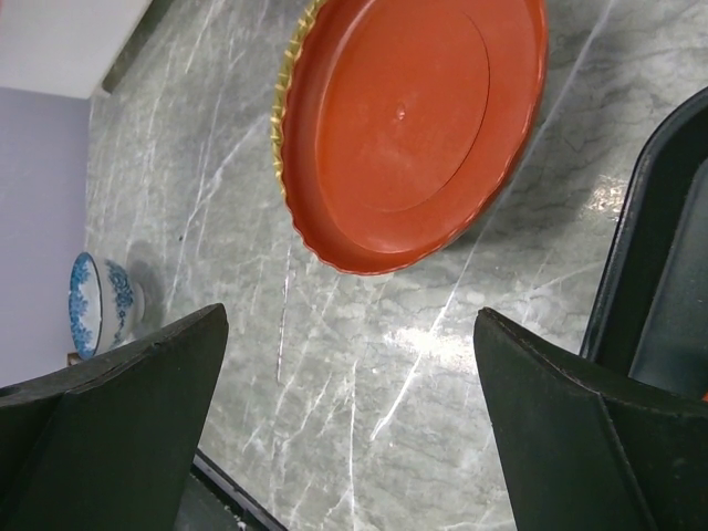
Distance of the surface at (92, 289) from the lens? A rough figure will do.
52 cm

Tell me how far it is between the surface at (264, 95) and the surface at (498, 48). A rough figure will do.
21 cm

Please estimate how far the surface at (489, 472) lies from the surface at (179, 58). A rough figure will do.
46 cm

